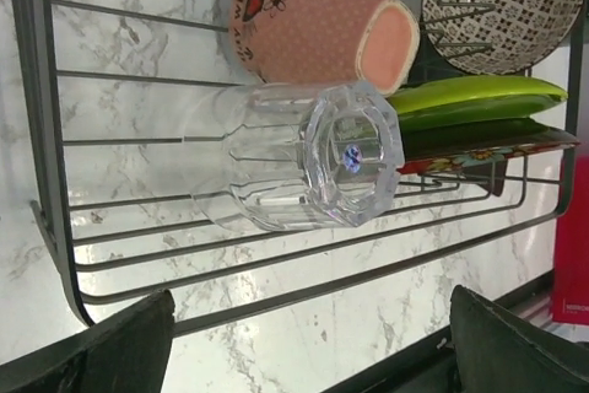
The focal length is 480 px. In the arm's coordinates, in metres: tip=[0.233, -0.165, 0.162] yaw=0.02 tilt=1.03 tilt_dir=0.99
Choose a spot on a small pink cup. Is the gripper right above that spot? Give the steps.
Small pink cup: at (311, 23)
Where the gripper would land: (119, 256)
Error right in the picture: about 0.061 m
Error up in the picture: about 0.115 m
Picture right, in the arm's axes = (cos(yaw), sin(yaw)) = (cos(0.02), sin(0.02)) = (1.000, 0.020)
Picture up, in the arm's axes = (-sin(yaw), cos(yaw)) = (-0.020, 1.000)
Move = error right * picture right + error up * picture up = 0.061 * (1.000, 0.020) + 0.115 * (-0.020, 1.000) = (0.059, 0.116) m
Goal = tip + move = (0.233, -0.165) + (0.059, 0.116) = (0.292, -0.049) m
Distance to move = sqrt(0.059^2 + 0.116^2) = 0.130 m
Lined up (within 0.02 m)? 0.130 >= 0.02, so no
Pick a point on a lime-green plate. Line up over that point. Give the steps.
Lime-green plate: at (469, 98)
Where the gripper would land: (119, 256)
Error right in the picture: about 0.144 m
Error up in the picture: about 0.086 m
Picture right, in the arm's axes = (cos(yaw), sin(yaw)) = (cos(0.02), sin(0.02)) = (1.000, 0.020)
Picture up, in the arm's axes = (-sin(yaw), cos(yaw)) = (-0.020, 1.000)
Move = error right * picture right + error up * picture up = 0.144 * (1.000, 0.020) + 0.086 * (-0.020, 1.000) = (0.142, 0.089) m
Goal = tip + move = (0.233, -0.165) + (0.142, 0.089) = (0.375, -0.076) m
Distance to move = sqrt(0.142^2 + 0.089^2) = 0.168 m
Already lined up (within 0.02 m)? 0.168 >= 0.02, so no
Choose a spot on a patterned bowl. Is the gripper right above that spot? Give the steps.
Patterned bowl: at (501, 6)
Where the gripper would land: (119, 256)
Error right in the picture: about 0.260 m
Error up in the picture: about 0.176 m
Picture right, in the arm's axes = (cos(yaw), sin(yaw)) = (cos(0.02), sin(0.02)) = (1.000, 0.020)
Picture up, in the arm's axes = (-sin(yaw), cos(yaw)) = (-0.020, 1.000)
Move = error right * picture right + error up * picture up = 0.260 * (1.000, 0.020) + 0.176 * (-0.020, 1.000) = (0.256, 0.181) m
Goal = tip + move = (0.233, -0.165) + (0.256, 0.181) = (0.489, 0.016) m
Distance to move = sqrt(0.256^2 + 0.181^2) = 0.314 m
Lined up (within 0.02 m)? 0.314 >= 0.02, so no
